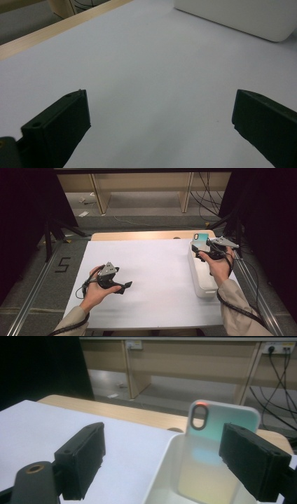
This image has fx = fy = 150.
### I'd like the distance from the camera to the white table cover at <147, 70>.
0.258 m.

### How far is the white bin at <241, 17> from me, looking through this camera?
0.305 m.

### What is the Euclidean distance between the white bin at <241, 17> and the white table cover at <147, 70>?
0.227 m.

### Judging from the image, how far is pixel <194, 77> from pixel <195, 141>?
0.104 m.

